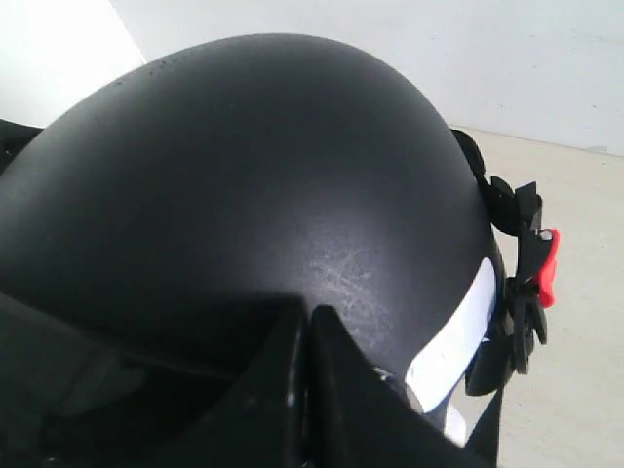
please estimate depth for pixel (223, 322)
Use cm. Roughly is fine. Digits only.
11
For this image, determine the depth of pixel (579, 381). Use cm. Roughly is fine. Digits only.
42
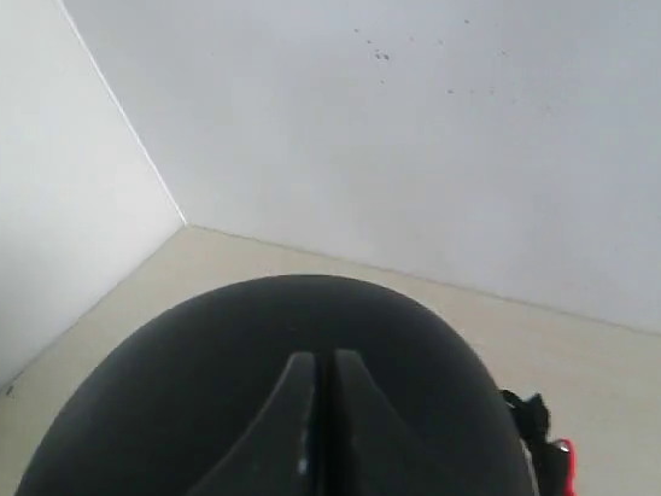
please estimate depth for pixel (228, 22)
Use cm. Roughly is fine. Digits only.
64
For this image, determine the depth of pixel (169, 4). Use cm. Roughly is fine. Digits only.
67
